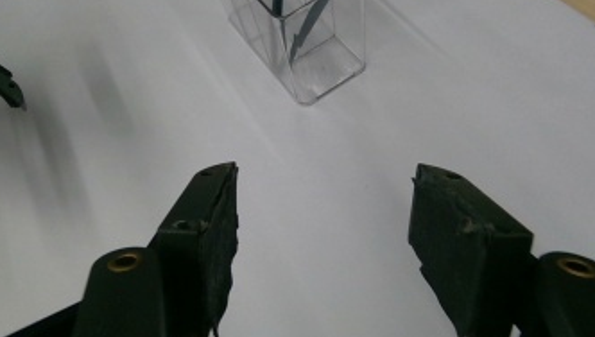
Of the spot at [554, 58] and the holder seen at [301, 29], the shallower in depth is the holder seen at [301, 29].
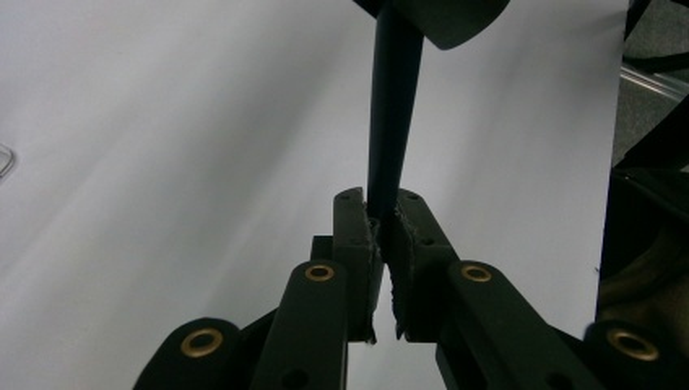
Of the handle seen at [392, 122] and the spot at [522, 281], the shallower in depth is the handle seen at [392, 122].
